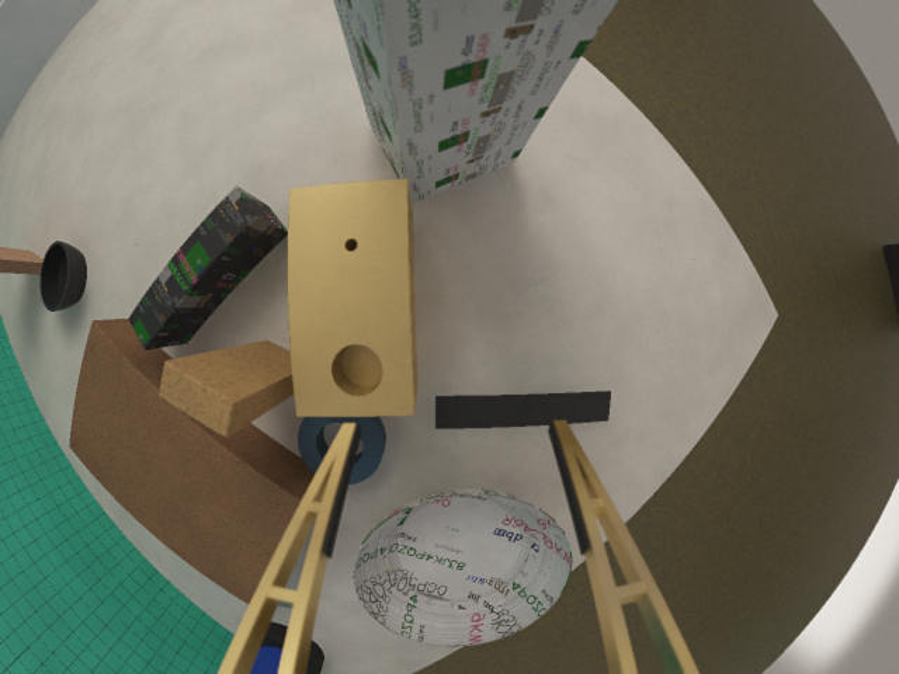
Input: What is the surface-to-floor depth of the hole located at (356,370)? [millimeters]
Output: 22 millimeters
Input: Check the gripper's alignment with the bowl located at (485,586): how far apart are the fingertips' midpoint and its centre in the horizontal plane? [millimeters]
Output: 148 millimeters
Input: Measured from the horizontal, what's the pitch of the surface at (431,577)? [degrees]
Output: 0 degrees
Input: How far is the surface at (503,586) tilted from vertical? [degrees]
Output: 45 degrees
